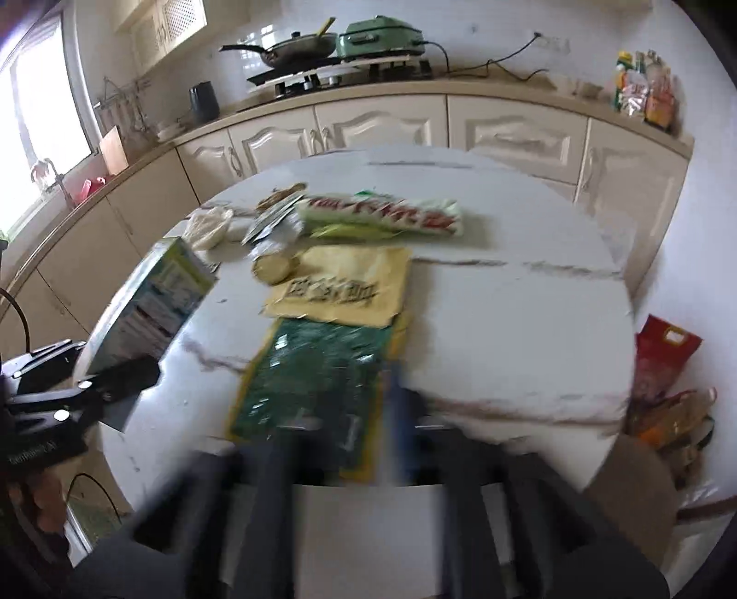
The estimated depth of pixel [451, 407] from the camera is 5.3 inches.
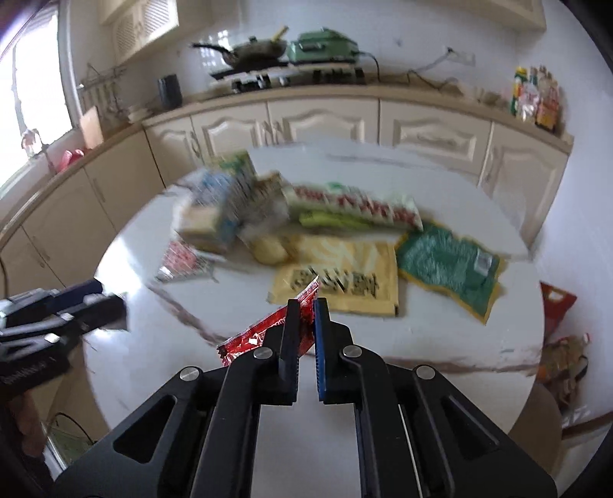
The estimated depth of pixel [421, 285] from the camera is 7.0 inches.
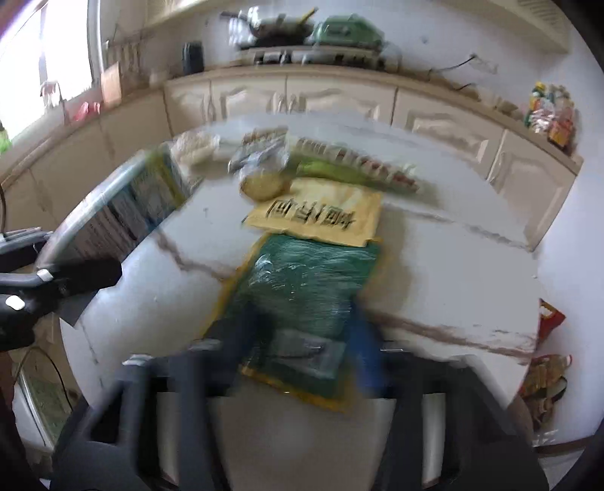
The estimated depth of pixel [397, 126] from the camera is 26.2 inches.
